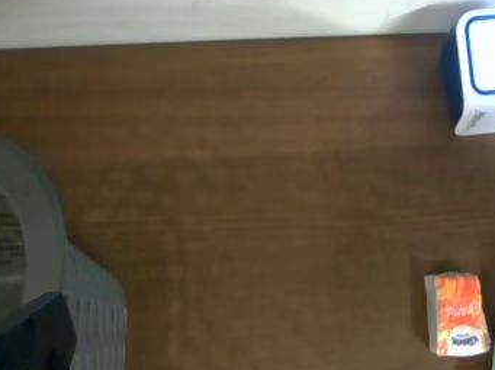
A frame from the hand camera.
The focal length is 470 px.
**What's the actual width across the packet at pixel <457, 328> (cm)? Round it. Tell me briefly.**
Somewhere near 5 centimetres.

